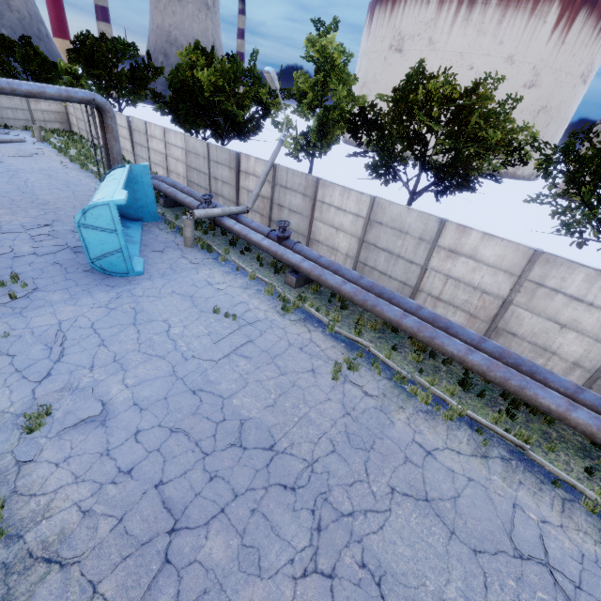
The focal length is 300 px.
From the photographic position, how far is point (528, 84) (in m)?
59.2

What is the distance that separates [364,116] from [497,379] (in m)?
12.7

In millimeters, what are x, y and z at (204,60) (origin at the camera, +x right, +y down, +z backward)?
(-6051, -15083, -18891)

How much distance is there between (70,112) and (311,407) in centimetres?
4351

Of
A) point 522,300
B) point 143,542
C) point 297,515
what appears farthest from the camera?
point 522,300

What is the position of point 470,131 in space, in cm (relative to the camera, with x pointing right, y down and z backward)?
(698, -691, -1231)

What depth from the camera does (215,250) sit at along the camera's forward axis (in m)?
14.1

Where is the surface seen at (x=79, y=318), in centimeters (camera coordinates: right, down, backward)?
(-657, 54, -893)

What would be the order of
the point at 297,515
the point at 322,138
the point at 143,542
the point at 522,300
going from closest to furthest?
the point at 143,542, the point at 297,515, the point at 522,300, the point at 322,138

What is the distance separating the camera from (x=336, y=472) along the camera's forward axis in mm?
6219

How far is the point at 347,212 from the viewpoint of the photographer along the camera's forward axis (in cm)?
1296

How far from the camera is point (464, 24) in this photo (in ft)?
186

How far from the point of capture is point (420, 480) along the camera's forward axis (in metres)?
6.35

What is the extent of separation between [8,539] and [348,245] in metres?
12.6

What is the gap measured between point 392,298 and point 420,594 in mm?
7512

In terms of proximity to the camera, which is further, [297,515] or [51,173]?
[51,173]

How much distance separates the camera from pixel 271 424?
6926 millimetres

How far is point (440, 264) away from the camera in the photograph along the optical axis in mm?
10969

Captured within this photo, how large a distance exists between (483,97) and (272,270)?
1145 cm

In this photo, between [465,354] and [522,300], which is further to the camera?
[522,300]

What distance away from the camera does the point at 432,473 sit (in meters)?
6.52

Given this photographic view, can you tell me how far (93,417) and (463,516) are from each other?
308 inches

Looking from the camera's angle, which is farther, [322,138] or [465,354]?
[322,138]
